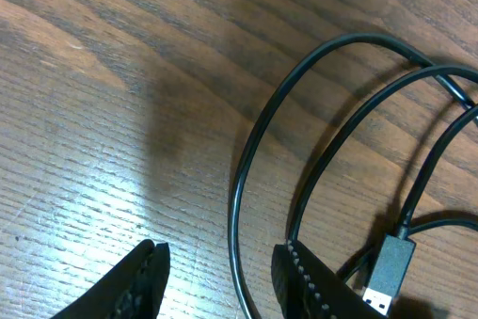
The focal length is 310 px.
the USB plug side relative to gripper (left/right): Right.
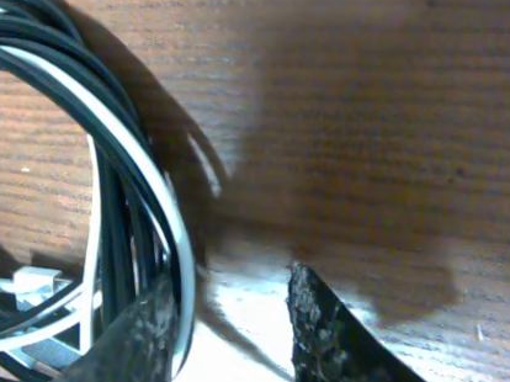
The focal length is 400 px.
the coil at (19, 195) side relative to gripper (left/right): Left.
